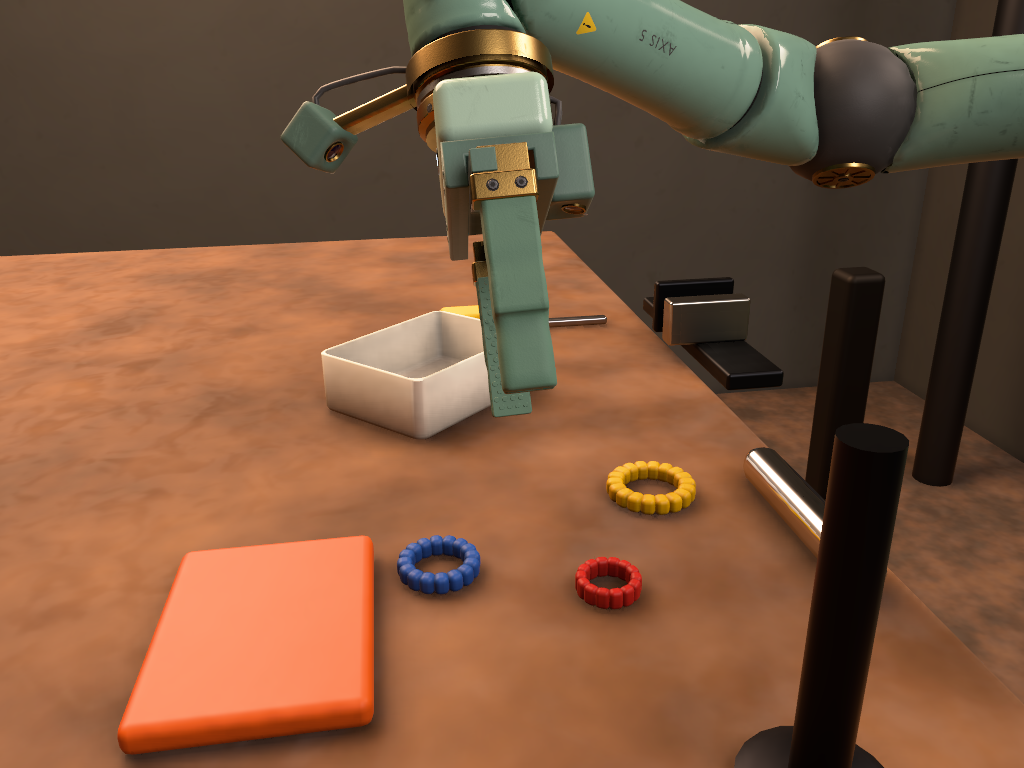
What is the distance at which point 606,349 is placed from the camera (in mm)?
734

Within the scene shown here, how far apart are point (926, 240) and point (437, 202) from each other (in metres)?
1.570

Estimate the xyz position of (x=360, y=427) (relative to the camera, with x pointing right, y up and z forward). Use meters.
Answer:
(-0.107, -0.031, 0.590)

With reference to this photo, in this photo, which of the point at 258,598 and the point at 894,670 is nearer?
the point at 894,670

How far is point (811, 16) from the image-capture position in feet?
7.979

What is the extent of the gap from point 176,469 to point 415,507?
0.166m

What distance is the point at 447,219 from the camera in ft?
1.247

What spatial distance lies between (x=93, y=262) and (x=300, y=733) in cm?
92.2

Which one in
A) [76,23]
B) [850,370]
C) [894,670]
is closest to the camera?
[894,670]

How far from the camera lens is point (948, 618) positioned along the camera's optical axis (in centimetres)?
171.6

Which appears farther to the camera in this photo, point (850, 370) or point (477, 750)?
point (850, 370)

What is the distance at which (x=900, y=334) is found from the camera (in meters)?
2.864

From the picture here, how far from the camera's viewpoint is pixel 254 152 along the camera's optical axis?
2337 mm

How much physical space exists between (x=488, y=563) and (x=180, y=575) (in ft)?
0.491

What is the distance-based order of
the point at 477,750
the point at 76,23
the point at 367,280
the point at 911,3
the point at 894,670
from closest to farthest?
the point at 477,750 < the point at 894,670 < the point at 367,280 < the point at 76,23 < the point at 911,3

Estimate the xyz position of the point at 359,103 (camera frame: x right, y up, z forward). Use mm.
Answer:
(-424, 780, 2332)

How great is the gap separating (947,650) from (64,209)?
8.169 ft

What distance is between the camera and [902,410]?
105.89 inches

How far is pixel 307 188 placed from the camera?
239.4 cm

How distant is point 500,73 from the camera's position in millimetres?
369

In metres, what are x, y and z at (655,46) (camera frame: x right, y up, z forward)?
(0.077, 0.182, 0.452)

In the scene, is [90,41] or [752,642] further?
[90,41]
